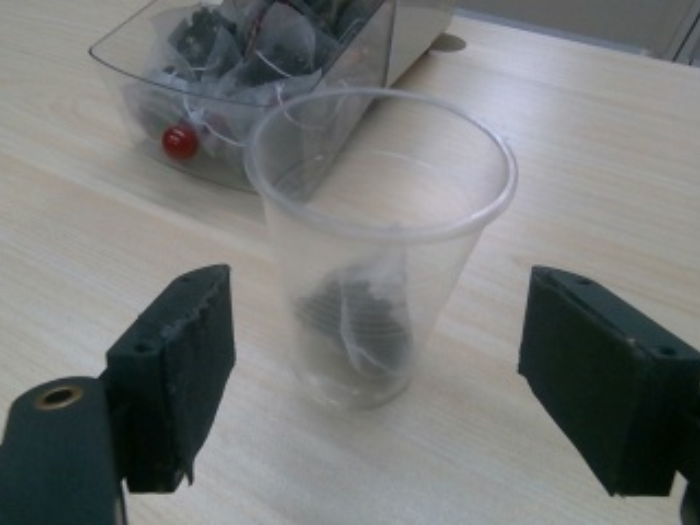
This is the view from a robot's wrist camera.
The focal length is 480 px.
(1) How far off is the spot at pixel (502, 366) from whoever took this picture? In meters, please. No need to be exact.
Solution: 0.19 m.
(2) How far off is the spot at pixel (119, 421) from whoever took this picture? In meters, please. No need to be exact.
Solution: 0.06 m.
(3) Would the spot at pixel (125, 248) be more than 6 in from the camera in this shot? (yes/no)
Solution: Yes.
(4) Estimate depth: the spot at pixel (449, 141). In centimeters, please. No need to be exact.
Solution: 15 cm.
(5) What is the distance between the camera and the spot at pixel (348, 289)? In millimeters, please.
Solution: 122 mm.
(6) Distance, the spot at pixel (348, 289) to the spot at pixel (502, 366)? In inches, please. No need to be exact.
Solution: 4 in.
